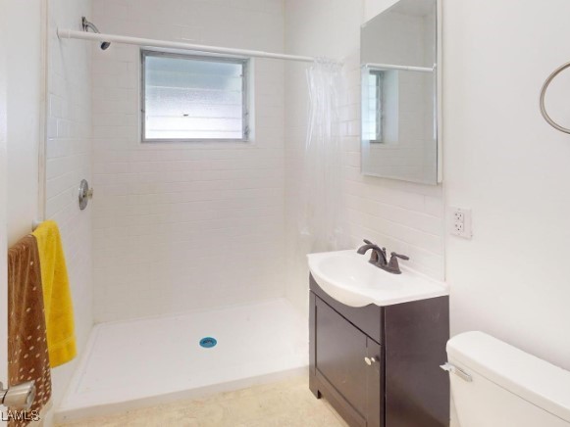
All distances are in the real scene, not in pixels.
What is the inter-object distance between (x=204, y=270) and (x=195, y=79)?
158 centimetres

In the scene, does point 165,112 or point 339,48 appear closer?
point 339,48

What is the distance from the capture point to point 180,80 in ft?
9.80

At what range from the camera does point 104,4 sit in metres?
2.62

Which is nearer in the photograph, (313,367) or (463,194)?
(463,194)

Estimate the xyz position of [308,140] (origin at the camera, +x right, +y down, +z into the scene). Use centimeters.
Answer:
(14, -44, 226)

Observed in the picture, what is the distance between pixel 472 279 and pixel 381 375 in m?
0.52

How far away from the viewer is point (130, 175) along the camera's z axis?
280cm

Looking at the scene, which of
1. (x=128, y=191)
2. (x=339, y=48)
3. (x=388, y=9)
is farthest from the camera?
(x=128, y=191)

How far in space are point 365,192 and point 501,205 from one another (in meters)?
0.85

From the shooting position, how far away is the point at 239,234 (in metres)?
3.16

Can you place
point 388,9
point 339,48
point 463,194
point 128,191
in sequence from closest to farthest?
point 463,194 → point 388,9 → point 339,48 → point 128,191

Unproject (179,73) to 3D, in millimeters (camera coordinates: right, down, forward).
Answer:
(-858, -1130, 2979)

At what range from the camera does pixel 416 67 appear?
169 centimetres

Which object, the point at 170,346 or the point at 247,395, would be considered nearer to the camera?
the point at 247,395

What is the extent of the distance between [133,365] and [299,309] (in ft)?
4.24

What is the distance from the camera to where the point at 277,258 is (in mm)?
3288

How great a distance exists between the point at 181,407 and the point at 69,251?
106 cm

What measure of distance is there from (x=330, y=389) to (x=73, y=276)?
5.16ft

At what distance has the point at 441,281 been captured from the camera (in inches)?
63.3

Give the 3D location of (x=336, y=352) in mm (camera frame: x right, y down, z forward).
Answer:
(253, 678, 1818)

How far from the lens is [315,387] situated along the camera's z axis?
2042 mm

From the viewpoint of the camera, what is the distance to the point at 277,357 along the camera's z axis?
2.37 m
